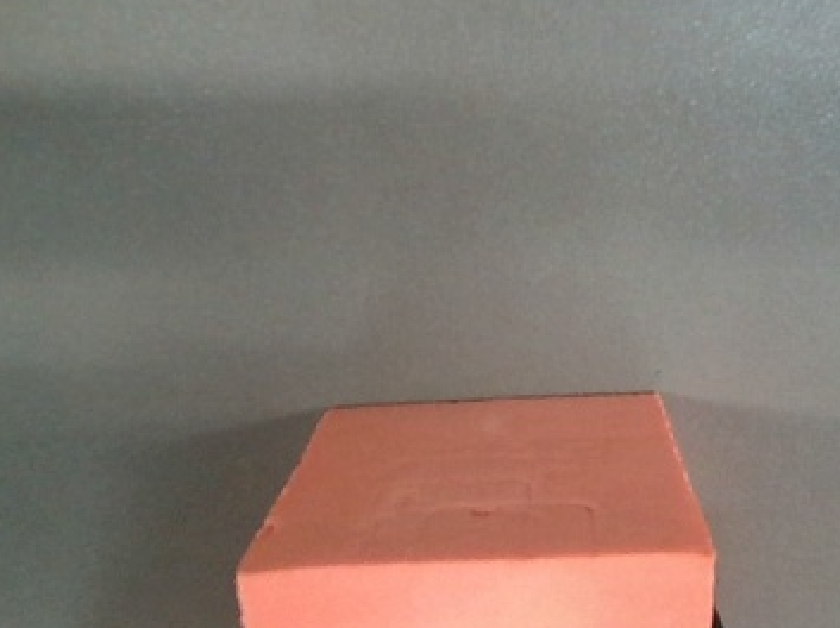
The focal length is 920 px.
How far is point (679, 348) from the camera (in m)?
0.172
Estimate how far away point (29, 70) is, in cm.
15.9
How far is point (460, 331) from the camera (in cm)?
16.9
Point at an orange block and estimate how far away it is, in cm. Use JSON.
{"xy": [479, 576], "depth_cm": 11.7}
